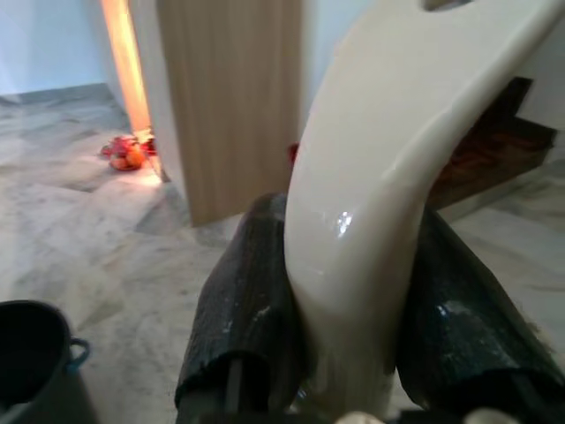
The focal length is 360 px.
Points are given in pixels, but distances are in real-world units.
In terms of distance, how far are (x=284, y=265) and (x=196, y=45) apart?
1042mm

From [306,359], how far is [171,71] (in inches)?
41.18

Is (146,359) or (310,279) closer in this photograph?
(310,279)

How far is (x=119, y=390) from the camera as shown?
0.839 meters

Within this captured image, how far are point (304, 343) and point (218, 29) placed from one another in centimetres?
106.2

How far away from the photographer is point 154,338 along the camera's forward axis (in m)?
0.925

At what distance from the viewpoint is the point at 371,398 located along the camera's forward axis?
68mm

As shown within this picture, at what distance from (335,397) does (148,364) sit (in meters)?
0.947

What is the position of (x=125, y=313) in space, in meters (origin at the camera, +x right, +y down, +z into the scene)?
(-0.431, 0.292, 0.981)

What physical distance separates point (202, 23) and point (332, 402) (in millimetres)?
1053

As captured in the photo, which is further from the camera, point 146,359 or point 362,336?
point 146,359

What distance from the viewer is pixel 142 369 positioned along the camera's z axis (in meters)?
0.870

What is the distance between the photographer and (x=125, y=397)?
2.725 feet

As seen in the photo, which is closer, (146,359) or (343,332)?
(343,332)

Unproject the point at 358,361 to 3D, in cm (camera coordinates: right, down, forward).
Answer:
(1.3, 2.7, 6.2)

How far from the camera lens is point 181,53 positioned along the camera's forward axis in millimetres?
966

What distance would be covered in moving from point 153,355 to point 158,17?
33.68 inches

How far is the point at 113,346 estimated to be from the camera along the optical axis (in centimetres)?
90.8

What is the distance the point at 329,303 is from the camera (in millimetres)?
57

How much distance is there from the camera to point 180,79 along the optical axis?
39.38 inches

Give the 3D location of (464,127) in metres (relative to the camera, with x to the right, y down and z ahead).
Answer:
(0.036, -0.015, 0.069)
